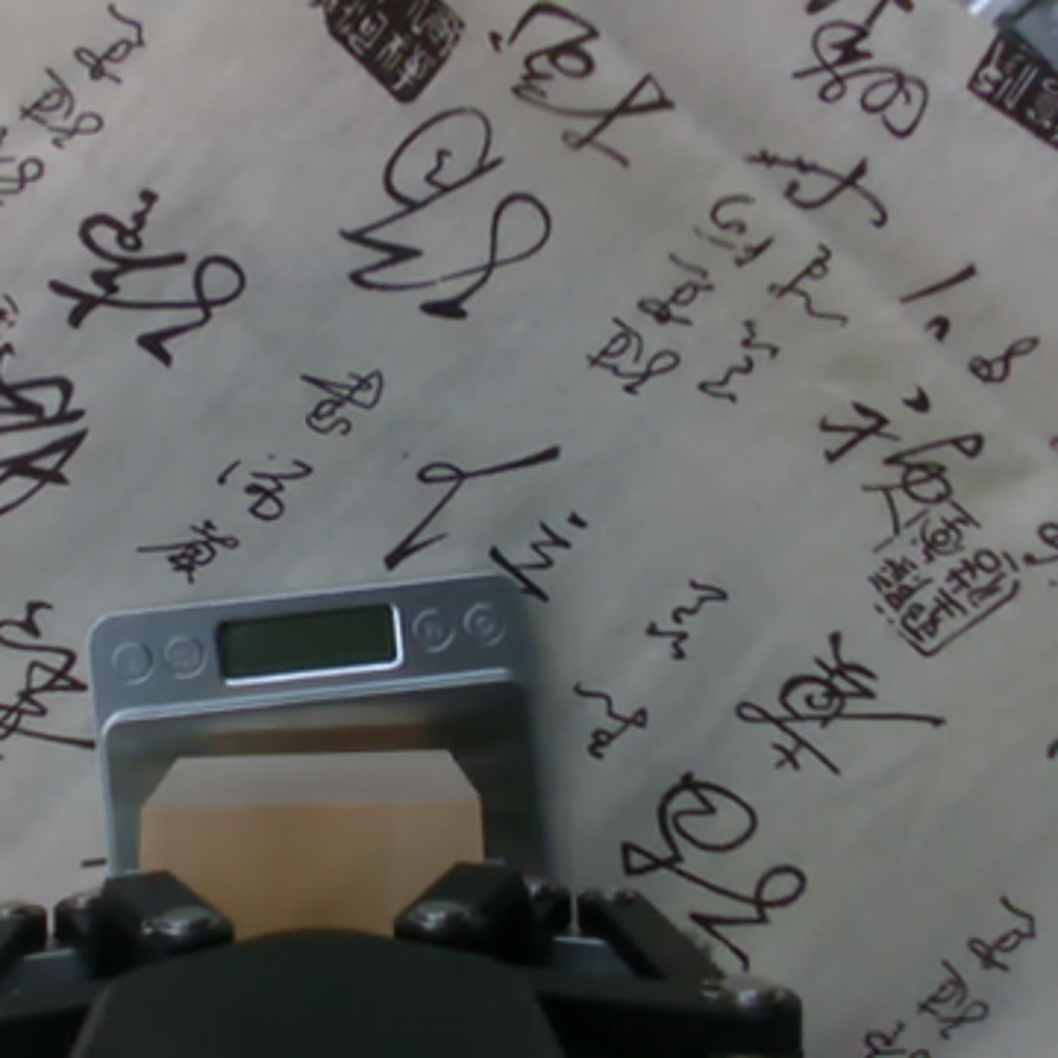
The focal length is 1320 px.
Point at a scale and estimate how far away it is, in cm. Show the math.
Position in the image: (351, 671)
Opposite edges: (98, 752), (532, 721)
Apparent span = sqrt((532 - 98)^2 + (752 - 721)^2) = 435 px
Real span: about 10.1 cm
Depth = focal length * real span / apparent span = 1320 * 10.1 / 435 = 30.6 cm
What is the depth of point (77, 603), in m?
0.32
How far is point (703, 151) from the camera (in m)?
0.29
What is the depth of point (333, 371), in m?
0.32
